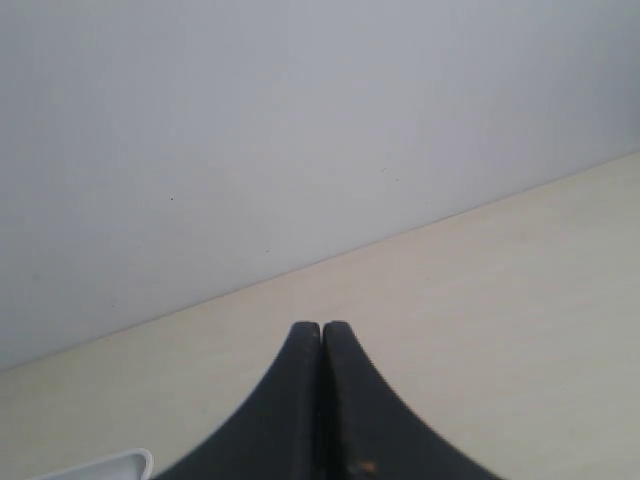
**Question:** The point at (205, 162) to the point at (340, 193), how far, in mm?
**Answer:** 184

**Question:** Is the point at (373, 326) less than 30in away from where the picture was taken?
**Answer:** Yes

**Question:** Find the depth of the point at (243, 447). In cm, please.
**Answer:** 6.8

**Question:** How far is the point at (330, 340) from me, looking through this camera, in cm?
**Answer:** 10.4

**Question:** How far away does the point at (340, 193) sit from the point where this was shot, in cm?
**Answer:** 67.2

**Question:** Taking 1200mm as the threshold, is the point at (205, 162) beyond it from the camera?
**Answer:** No

